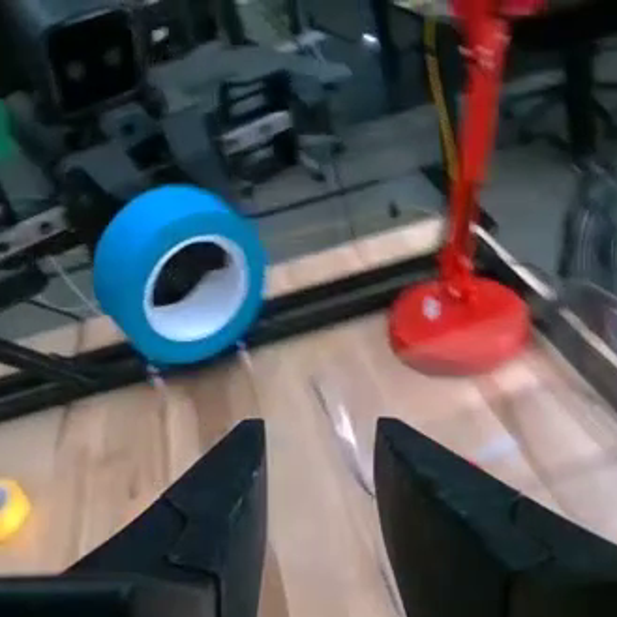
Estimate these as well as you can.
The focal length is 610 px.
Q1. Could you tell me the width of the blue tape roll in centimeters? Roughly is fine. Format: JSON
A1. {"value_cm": 6}

